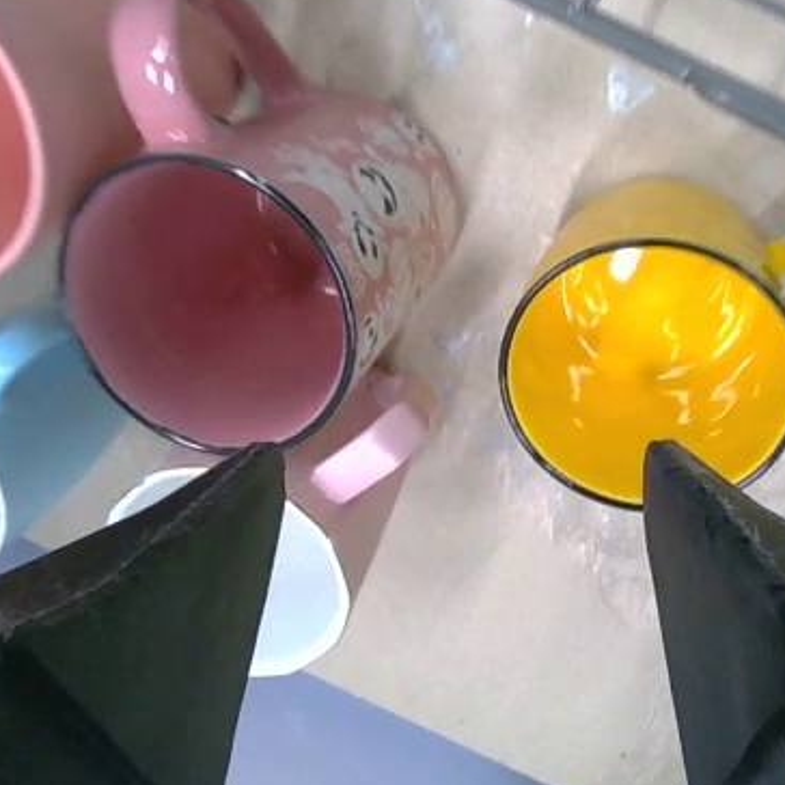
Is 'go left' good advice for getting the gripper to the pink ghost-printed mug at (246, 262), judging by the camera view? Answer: Yes.
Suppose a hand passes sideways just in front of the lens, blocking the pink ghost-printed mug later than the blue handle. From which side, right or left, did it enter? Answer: Left.
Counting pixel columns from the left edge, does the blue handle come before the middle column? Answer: Yes.
